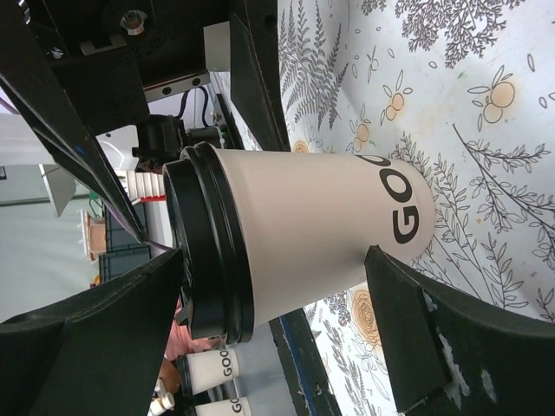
Prompt: How far away from the viewer does pixel x=524, y=29 sit, in centimeters?
Response: 12.5 cm.

Prompt: Are the camera and pixel x=303, y=375 separated by more than 30 cm? True or false?
Response: True.

Prompt: Order pixel x=426, y=168 and pixel x=329, y=87 by distance to the camera: which is closest?
Response: Pixel x=426, y=168.

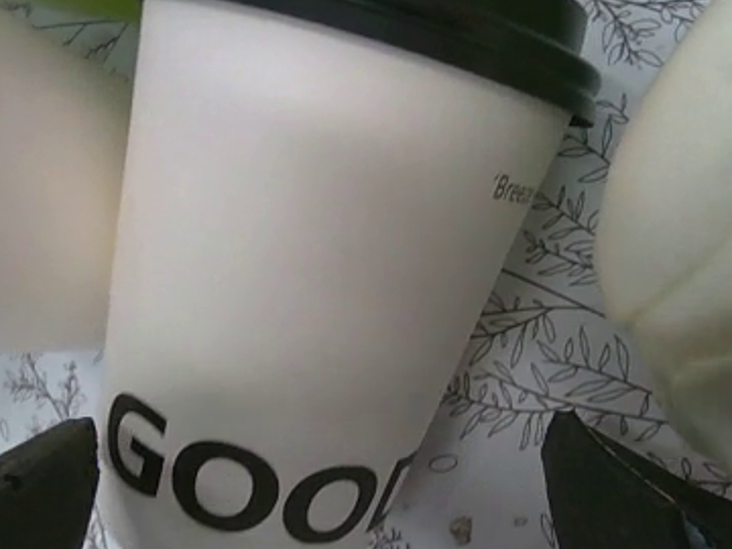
Prompt: How far away from the viewer does pixel x=543, y=505 sit, in centimeters?
Response: 17.3 cm.

Prompt: Are the camera and pixel x=710, y=153 separated by more than 5 cm? True or false?
Response: True.

Prompt: Order pixel x=525, y=454 and pixel x=686, y=218 by distance to the camera: which is closest?
Response: Pixel x=686, y=218.

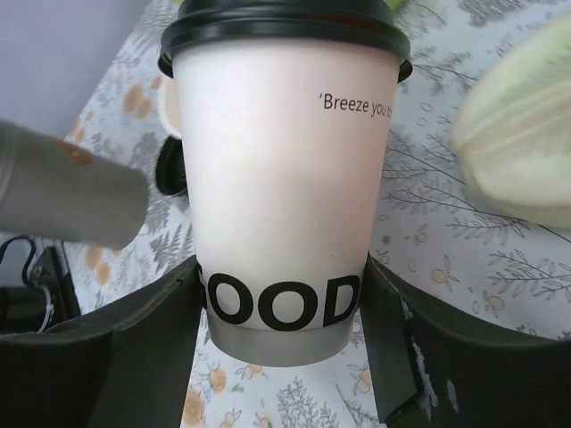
Prompt: How far away from the viewer does pixel x=56, y=231 sit, in centimeters?
Response: 35.6 cm.

Prompt: Are the camera and pixel x=140, y=245 separated by more than 100 cm? True or false?
Response: False.

Prompt: Order pixel x=303, y=363 and pixel x=509, y=76 by distance to the camera: which is closest?
Response: Pixel x=303, y=363.

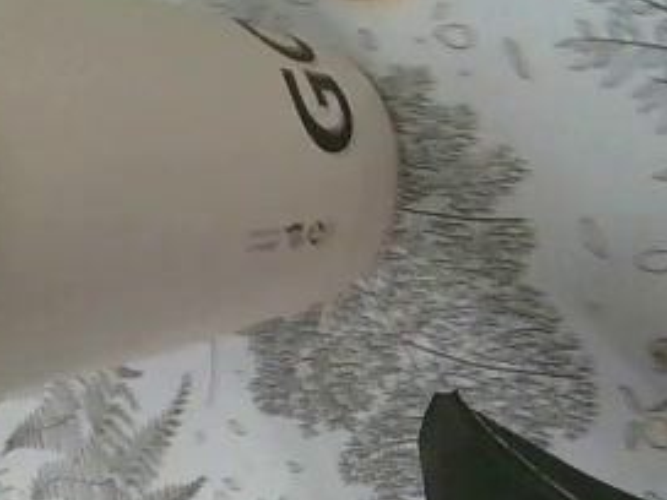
Prompt: How far away from the viewer does pixel x=499, y=356 sit, in centimeters?
Response: 19.7 cm.

Prompt: Are the camera and pixel x=239, y=302 separated by more than 34 cm? True or false?
Response: False.

